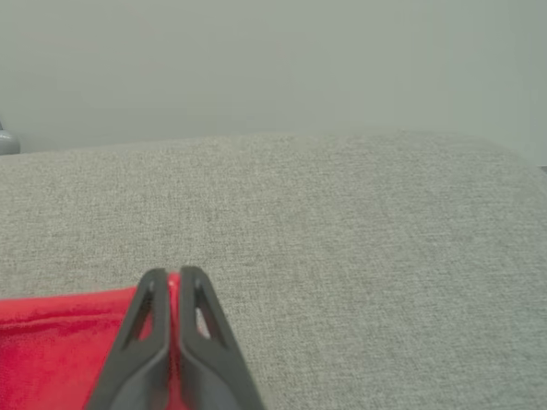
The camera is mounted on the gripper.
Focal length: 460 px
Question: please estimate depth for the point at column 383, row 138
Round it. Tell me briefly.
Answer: Close to 13 inches.

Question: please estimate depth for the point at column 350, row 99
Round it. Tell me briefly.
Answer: Close to 25 inches.

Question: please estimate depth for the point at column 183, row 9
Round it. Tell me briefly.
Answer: Close to 20 inches.

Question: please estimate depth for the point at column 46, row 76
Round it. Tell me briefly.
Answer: Close to 20 inches.

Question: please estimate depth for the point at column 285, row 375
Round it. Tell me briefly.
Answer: Close to 7 inches.

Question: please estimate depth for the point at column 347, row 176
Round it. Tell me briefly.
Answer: Close to 11 inches.

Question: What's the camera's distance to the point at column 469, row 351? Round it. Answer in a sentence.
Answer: It's about 8 inches away.

